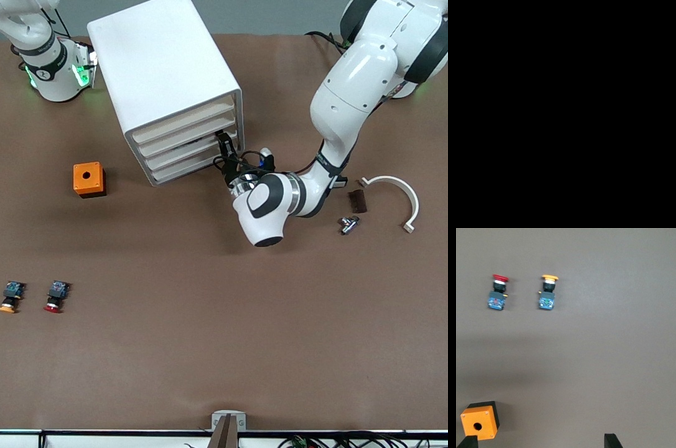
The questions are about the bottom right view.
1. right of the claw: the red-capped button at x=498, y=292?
no
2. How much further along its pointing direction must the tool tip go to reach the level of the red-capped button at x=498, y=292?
36.0 cm
